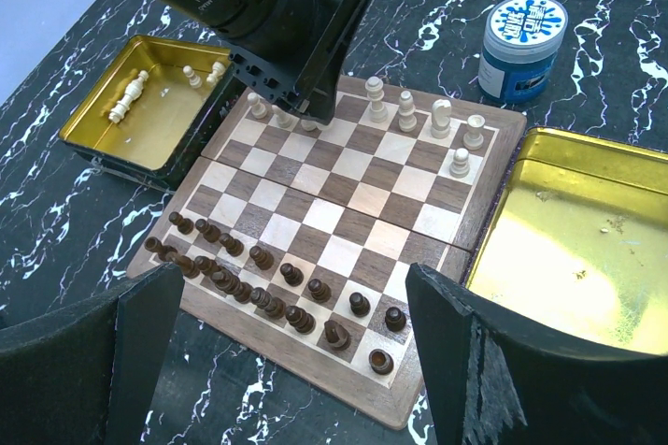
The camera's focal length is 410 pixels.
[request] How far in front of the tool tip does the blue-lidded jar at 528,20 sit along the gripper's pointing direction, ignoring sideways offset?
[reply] About 27.1 centimeters.
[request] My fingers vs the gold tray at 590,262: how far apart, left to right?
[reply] 22.5 centimeters to the right.
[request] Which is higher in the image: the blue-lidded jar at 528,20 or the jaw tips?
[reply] The blue-lidded jar at 528,20.
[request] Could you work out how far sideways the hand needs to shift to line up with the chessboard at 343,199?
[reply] 3.8 centimeters to the right.
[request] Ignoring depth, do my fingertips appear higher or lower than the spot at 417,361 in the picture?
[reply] Higher.
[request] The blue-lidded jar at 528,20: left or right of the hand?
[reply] Right.
